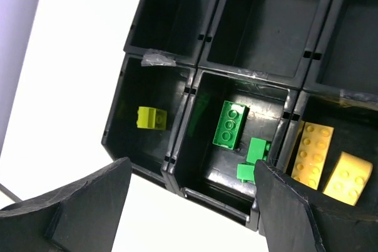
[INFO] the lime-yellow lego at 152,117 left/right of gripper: Left
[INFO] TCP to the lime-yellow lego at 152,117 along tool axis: 17.5 cm
